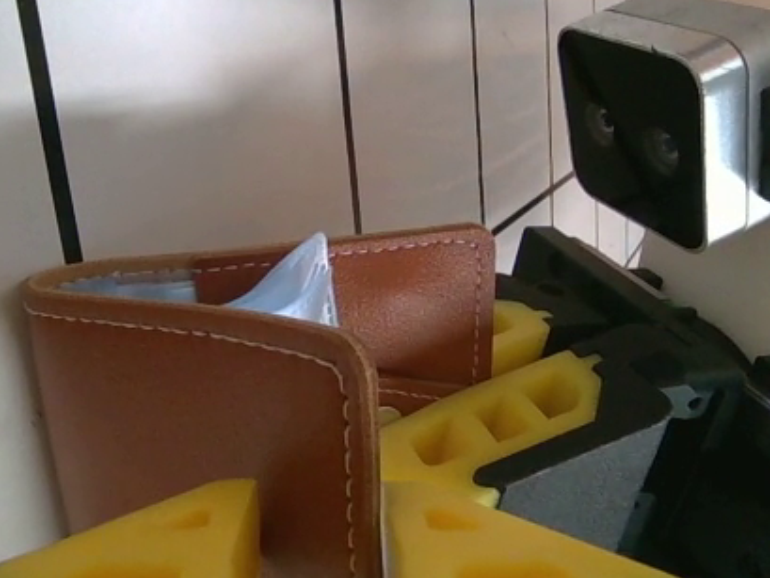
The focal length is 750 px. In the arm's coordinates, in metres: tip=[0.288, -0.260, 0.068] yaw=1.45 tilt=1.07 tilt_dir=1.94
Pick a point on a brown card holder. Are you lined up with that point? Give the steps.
Brown card holder: pixel (168, 398)
Going straight down, the gripper lands at: (113, 463)
Gap right in the image: about -0.007 m, after correcting for the viewing angle (in raw pixels, the point is right of the landing spot)
Gap up in the image: about 0.014 m
Image right, in the arm's axes = (cos(yaw), sin(yaw)) = (cos(1.45), sin(1.45)) = (0.121, 0.993)
Image up, in the arm's axes = (-sin(yaw), cos(yaw)) = (-0.993, 0.121)
Move = gap right * image right + gap up * image up = -0.007 * (0.121, 0.993) + 0.014 * (-0.993, 0.121) = (-0.015, -0.005) m
Target = tip + move = (0.288, -0.260) + (-0.015, -0.005) = (0.273, -0.265) m
Distance to move = sqrt((-0.015)^2 + (-0.005)^2) = 0.016 m
Lined up (within 0.02 m)? 0.016 < 0.02, so yes
